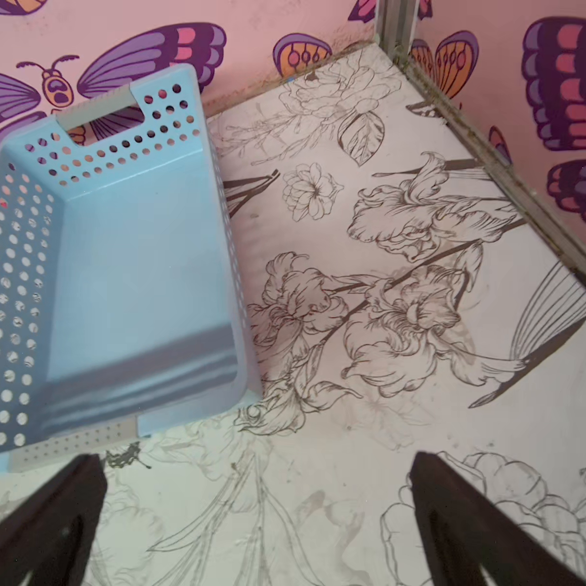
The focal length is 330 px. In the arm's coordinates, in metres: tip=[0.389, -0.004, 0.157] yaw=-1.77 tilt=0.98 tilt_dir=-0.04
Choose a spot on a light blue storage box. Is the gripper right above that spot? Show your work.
Light blue storage box: at (102, 348)
Spot straight below the gripper: (307, 478)
Gap right in the picture ≈ -0.178 m
Gap up in the picture ≈ 0.095 m
Picture right, in the arm's axes = (cos(yaw), sin(yaw)) = (cos(-1.77), sin(-1.77)) = (-0.198, -0.980)
Picture up, in the arm's axes = (-sin(yaw), cos(yaw)) = (0.980, -0.198)
Move = gap right * picture right + gap up * picture up = -0.178 * (-0.198, -0.980) + 0.095 * (0.980, -0.198) = (0.128, 0.156) m
Target = tip + move = (0.389, -0.004) + (0.128, 0.156) = (0.517, 0.152) m
Distance to move = sqrt(0.128^2 + 0.156^2) = 0.202 m
Lined up (within 0.02 m)? 0.202 >= 0.02, so no
